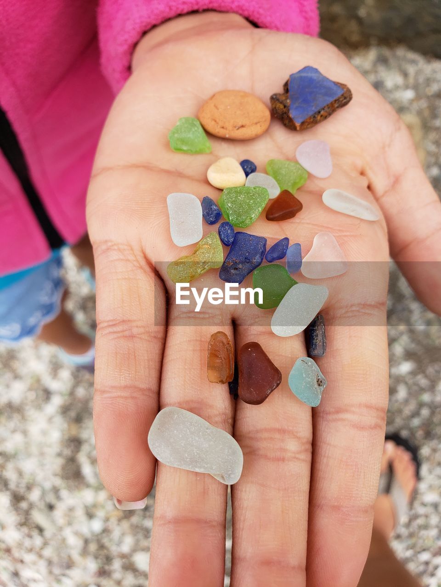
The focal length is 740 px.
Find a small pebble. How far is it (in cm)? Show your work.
Location: (195, 445)
Endpoints: (152, 423), (241, 468)
Size in pixels = sqrt((241 - 152)**2 + (468 - 423)**2) = 100 px
True size ~ 2.2 cm
Depth = focal length * true size / size in pixels = 740 * 2.2 / 100 = 16.3 cm
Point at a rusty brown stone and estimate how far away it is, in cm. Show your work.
Location: (313, 119)
Endpoints: (272, 112), (350, 101)
Size in pixels = sqrt((350 - 272)**2 + (112 - 101)**2) = 79 px
True size ~ 2.1 cm
Depth = focal length * true size / size in pixels = 740 * 2.1 / 79 = 19.7 cm
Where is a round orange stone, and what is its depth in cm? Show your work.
Location: (234, 115)
Endpoints: (198, 112), (270, 119)
Size in pixels = sqrt((270 - 198)**2 + (119 - 112)**2) = 72 px
True size ~ 1.9 cm
Depth = focal length * true size / size in pixels = 740 * 1.9 / 72 = 19.5 cm
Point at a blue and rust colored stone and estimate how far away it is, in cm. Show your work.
Location: (308, 99)
Endpoints: (272, 111), (347, 87)
Size in pixels = sqrt((347 - 272)**2 + (111 - 87)**2) = 79 px
True size ~ 2.1 cm
Depth = focal length * true size / size in pixels = 740 * 2.1 / 79 = 19.7 cm
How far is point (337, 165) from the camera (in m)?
0.195
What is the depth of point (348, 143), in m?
0.199
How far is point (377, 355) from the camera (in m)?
0.175
